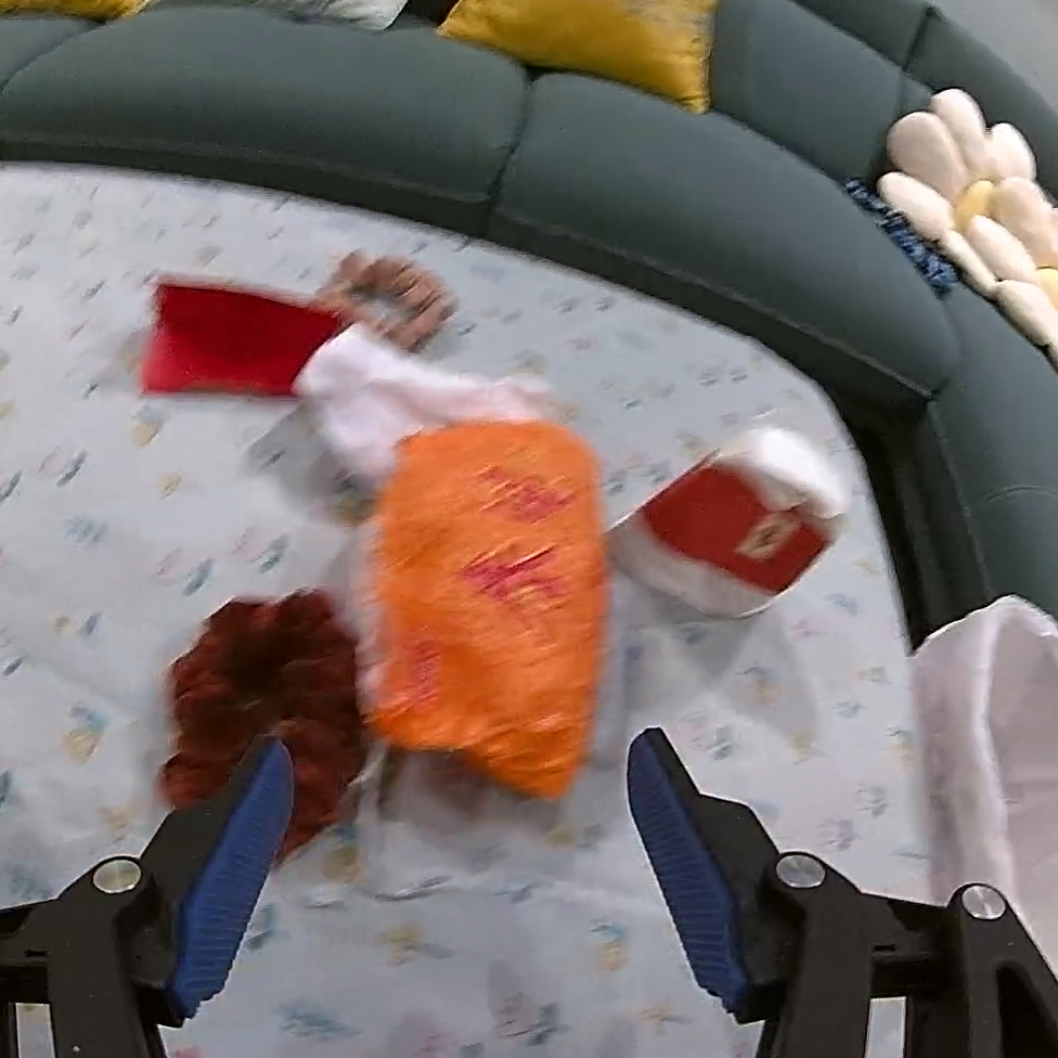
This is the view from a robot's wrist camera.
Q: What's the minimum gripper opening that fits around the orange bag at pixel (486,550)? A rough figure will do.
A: 8 cm.
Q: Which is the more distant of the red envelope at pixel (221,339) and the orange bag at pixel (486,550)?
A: The red envelope.
